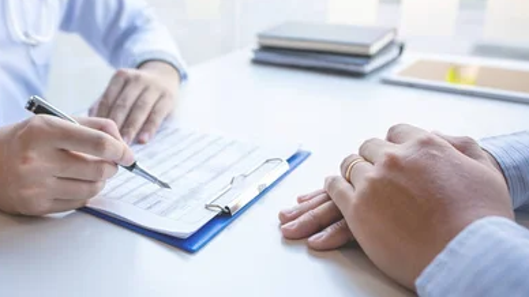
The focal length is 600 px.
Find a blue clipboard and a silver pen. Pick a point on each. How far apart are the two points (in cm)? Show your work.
Blue clipboard: at (212, 224), depth: about 49.5 cm
Silver pen: at (55, 112), depth: about 52.7 cm
Gap across the image: about 16.5 cm
Depth gap = 52.7 - 49.5 = 3.2 cm
Total distance = sqrt(gap across the image^2 + depth gap^2) = sqrt(16.5^2 + 3.2^2) = 16.8 cm
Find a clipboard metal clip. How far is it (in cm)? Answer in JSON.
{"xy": [247, 185], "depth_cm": 54.3}
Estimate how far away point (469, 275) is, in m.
0.378
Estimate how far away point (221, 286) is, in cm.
42.7
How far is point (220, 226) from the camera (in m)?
0.490
